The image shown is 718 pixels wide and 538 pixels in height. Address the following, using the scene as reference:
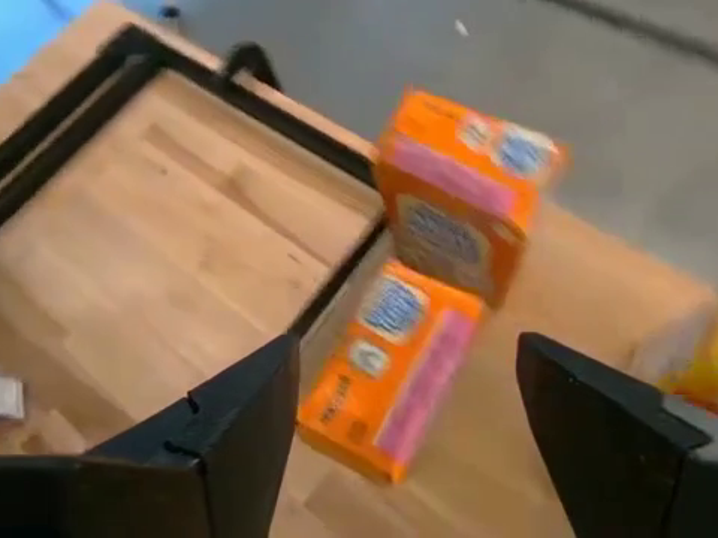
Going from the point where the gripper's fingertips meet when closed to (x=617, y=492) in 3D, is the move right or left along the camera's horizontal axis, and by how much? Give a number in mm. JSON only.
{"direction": "right", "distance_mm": 24}

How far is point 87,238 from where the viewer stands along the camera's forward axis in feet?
1.78

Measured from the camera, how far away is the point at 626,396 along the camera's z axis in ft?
0.23

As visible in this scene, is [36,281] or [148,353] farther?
[36,281]

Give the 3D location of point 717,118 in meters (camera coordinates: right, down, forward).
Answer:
(1.067, -0.448, 1.411)

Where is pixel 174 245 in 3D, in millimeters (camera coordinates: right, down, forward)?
(-197, -25, 521)

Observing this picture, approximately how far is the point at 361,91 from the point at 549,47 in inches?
25.53

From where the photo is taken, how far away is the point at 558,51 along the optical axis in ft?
5.23

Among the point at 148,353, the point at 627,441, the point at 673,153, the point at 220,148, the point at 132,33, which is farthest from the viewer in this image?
the point at 673,153

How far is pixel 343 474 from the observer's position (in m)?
0.41

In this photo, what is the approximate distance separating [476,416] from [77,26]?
2.424 feet

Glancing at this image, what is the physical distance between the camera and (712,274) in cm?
124.5

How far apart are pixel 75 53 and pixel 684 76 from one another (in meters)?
1.65

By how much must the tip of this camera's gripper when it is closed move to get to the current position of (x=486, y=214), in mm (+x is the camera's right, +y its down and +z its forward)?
(38, -40, 81)

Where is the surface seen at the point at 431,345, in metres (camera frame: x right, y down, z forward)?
(0.025, 0.027, 0.167)

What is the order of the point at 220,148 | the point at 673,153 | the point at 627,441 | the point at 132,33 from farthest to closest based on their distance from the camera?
1. the point at 673,153
2. the point at 132,33
3. the point at 220,148
4. the point at 627,441

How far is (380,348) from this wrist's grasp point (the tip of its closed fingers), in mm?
59

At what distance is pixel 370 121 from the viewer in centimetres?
161.2

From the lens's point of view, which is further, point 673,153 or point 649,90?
point 649,90

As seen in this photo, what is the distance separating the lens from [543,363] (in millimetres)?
90

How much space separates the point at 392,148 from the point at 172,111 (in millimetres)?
485

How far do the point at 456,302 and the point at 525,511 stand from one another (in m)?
0.15

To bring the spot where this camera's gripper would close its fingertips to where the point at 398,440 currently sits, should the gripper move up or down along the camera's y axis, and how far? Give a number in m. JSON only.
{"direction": "down", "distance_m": 0.038}

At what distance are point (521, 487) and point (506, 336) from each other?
0.08m

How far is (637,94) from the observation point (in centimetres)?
148.1

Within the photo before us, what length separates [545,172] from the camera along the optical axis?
0.19 metres
